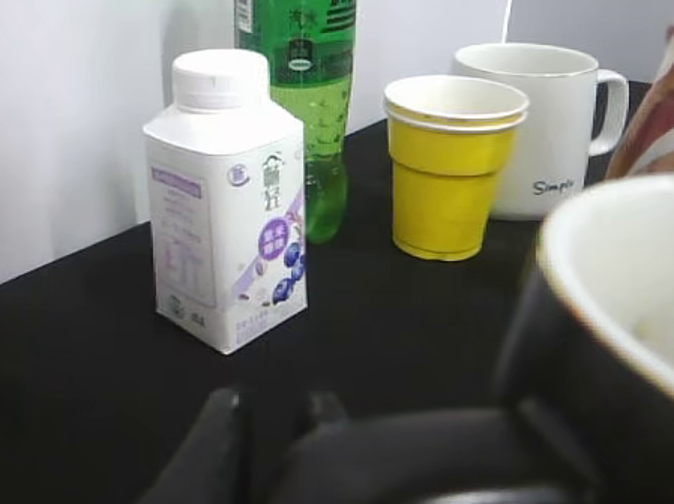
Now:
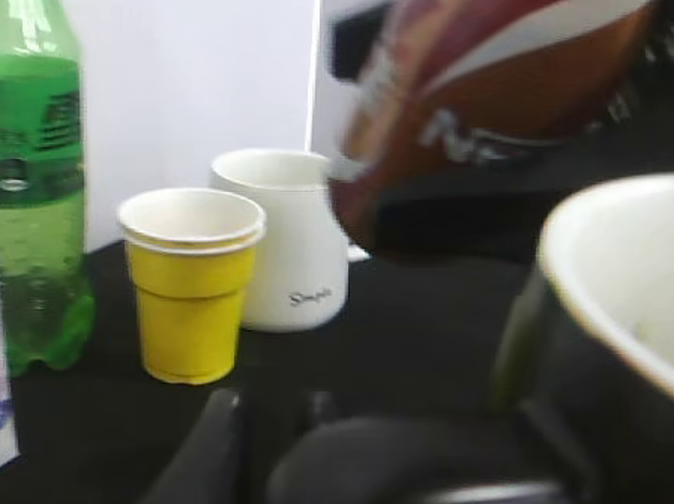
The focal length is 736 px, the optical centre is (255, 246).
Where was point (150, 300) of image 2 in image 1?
[410, 177]
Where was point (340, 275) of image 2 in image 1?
[581, 167]
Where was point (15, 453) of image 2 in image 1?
[305, 305]
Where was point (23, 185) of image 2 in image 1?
[307, 65]
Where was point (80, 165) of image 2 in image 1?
[352, 50]
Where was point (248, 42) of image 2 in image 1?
out of view
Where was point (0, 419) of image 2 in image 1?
[299, 271]
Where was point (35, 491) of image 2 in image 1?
[331, 334]
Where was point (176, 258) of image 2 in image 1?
[447, 134]
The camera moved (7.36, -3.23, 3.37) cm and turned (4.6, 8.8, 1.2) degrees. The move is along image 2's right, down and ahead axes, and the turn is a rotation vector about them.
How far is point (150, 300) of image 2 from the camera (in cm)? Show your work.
Match in image 1: (410, 177)
Lens distortion: small
Without the rotation = (410, 177) rotated by (-4.6, -8.8, -1.2) degrees = (293, 235)
Parallax in x = 293 - 150 = 143 px
Pixels from centre = 293 - 255 = 38 px
Depth = (focal length × move right - pixels from centre × move ahead) / parallax = (736 × 7.36 - 38 × 3.37) / 143 = (5416.96 - 128.06) / 143 = 5288.9 / 143 = 37.0 cm
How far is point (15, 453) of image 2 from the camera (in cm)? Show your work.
Match in image 1: (305, 305)
Lens distortion: small
Without the rotation = (305, 305) rotated by (-4.6, -8.8, -1.2) degrees = (193, 365)
Parallax in x = 193 - 15 = 178 px
Pixels from centre = 193 - 255 = -62 px
Depth = (focal length × move right - pixels from centre × move ahead) / parallax = (736 × 7.36 - (-62) × 3.37) / 178 = (5416.96 - (-208.94)) / 178 = 5625.9 / 178 = 31.6 cm
